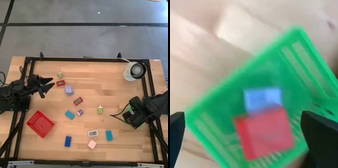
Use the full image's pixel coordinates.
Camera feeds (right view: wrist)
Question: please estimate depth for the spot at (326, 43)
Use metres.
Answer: 0.260 m

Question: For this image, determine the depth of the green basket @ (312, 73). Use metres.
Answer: 0.224 m

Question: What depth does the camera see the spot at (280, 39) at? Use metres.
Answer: 0.192 m

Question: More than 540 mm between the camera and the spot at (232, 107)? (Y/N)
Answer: N

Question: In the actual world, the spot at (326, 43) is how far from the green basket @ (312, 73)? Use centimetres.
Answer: 6.2 cm

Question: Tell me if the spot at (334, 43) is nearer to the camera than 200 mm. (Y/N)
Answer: N

